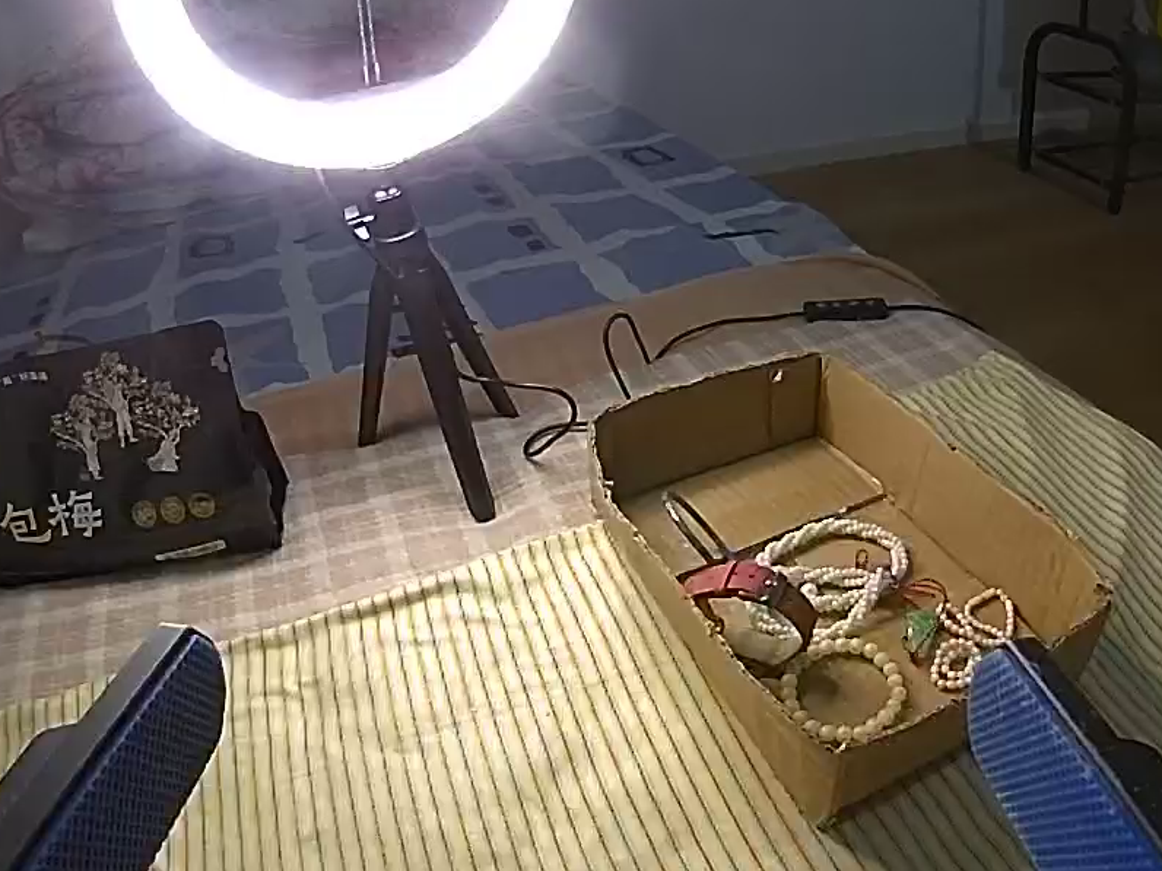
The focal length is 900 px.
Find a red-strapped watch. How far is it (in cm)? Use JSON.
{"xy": [743, 578], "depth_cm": 39.7}
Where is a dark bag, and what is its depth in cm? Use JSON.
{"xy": [102, 458], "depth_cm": 48.7}
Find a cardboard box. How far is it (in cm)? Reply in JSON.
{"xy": [775, 445], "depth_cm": 56.9}
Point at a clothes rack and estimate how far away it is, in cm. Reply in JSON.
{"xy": [1108, 83], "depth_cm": 177.5}
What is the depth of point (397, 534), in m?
0.54
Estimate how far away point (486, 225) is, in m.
1.03
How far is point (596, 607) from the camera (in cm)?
47.1
